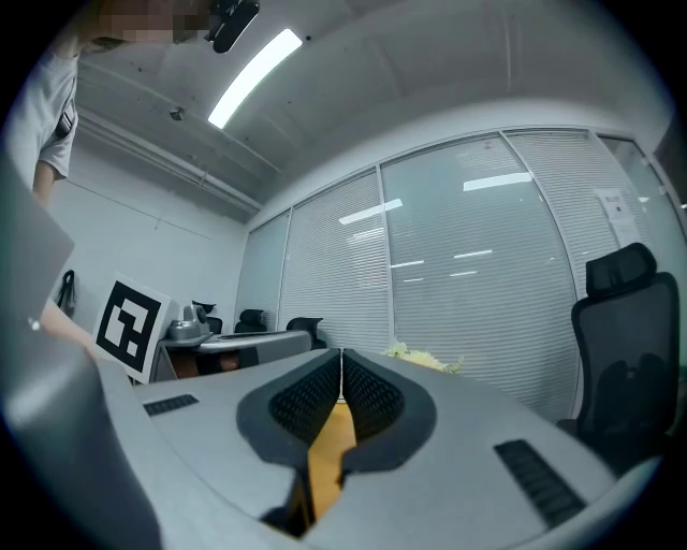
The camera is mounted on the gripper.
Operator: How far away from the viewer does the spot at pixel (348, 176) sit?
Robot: About 136.3 cm.
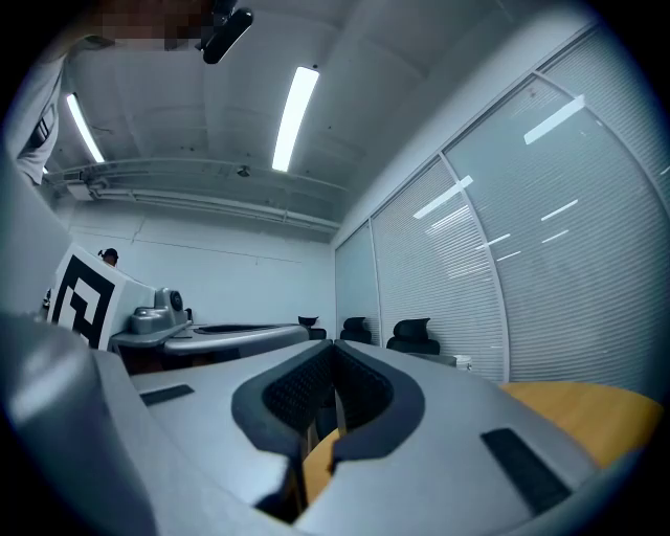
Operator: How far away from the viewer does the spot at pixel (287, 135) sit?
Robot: About 127.4 cm.
